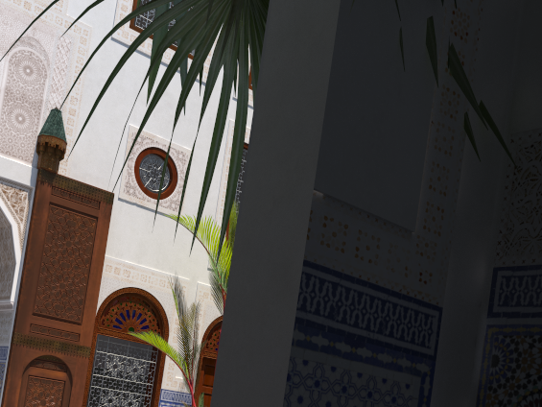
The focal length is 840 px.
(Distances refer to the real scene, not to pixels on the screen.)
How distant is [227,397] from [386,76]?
0.60m

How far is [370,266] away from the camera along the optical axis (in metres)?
1.36

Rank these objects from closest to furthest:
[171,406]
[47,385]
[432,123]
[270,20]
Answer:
1. [270,20]
2. [432,123]
3. [47,385]
4. [171,406]

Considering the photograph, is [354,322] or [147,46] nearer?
[354,322]

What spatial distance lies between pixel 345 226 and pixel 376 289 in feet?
0.39

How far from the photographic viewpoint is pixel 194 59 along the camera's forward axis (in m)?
2.11

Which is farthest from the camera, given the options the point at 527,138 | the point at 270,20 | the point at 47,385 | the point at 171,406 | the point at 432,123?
the point at 171,406

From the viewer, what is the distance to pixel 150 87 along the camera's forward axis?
7.95ft

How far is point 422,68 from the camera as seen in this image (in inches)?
58.3

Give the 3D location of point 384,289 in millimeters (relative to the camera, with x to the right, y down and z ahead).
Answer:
(185, 137, 1377)

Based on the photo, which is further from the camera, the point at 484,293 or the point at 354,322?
the point at 484,293

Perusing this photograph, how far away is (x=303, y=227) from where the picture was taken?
3.55 ft

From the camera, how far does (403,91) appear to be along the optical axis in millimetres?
1443

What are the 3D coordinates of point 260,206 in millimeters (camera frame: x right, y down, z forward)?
(-14, 6, 1161)

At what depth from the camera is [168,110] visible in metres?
6.82

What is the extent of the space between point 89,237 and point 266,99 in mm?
5113

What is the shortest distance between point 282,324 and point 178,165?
5.82 metres

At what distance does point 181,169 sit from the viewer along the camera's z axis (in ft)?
22.4

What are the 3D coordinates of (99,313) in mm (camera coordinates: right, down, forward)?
(-1257, 793, 6183)

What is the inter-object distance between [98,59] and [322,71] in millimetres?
5558

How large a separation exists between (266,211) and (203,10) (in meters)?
0.95

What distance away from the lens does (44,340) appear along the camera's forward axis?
19.1 feet

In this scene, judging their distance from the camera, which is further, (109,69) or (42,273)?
(109,69)
